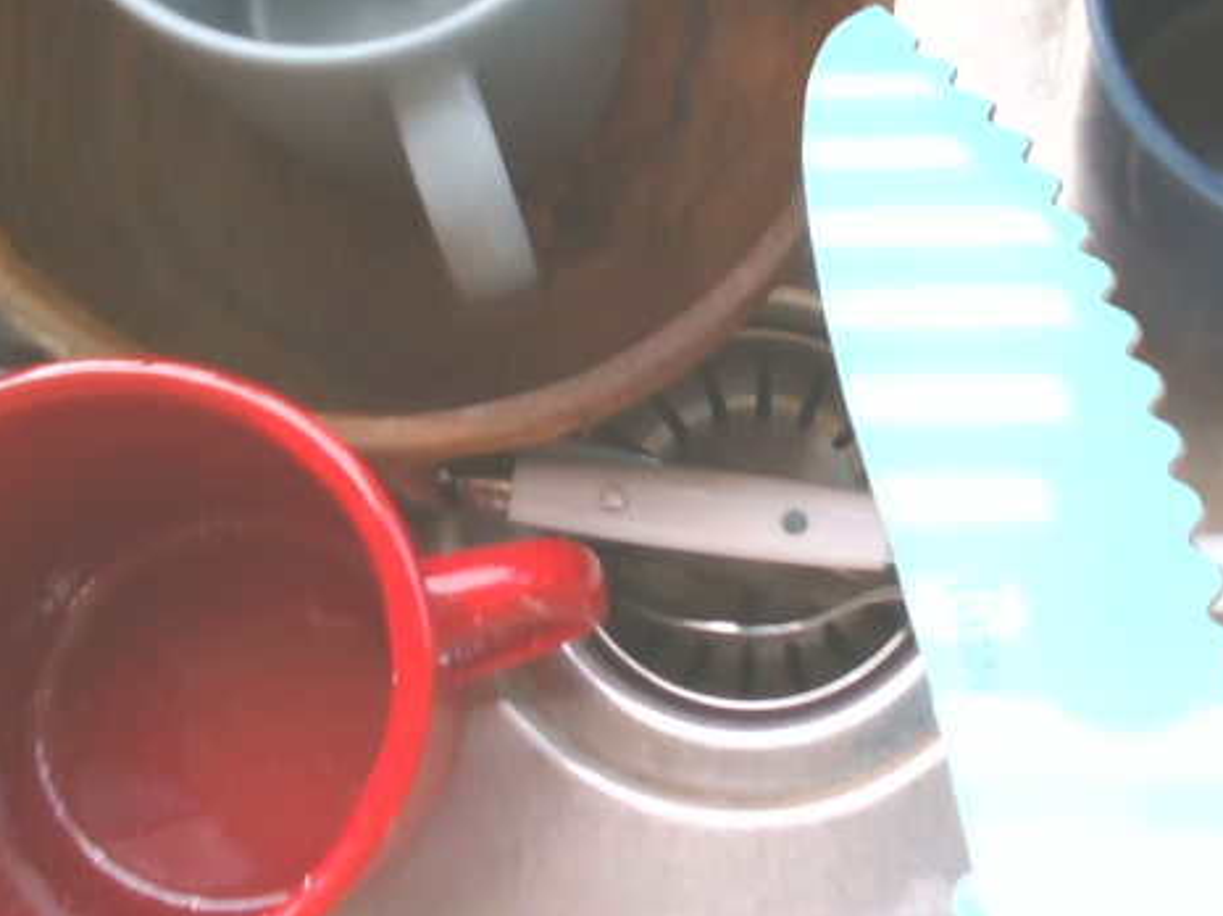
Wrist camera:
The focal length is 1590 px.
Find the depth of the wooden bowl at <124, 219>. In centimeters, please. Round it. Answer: Approximately 30 centimeters.
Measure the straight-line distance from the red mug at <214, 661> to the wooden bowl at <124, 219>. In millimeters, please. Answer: Approximately 84 millimeters.
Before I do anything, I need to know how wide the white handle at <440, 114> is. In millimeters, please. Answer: Approximately 13 millimeters.
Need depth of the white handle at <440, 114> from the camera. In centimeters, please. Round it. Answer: Approximately 24 centimeters.
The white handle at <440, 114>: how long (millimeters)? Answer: Approximately 35 millimeters.
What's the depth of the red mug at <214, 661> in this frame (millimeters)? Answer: Approximately 305 millimeters.
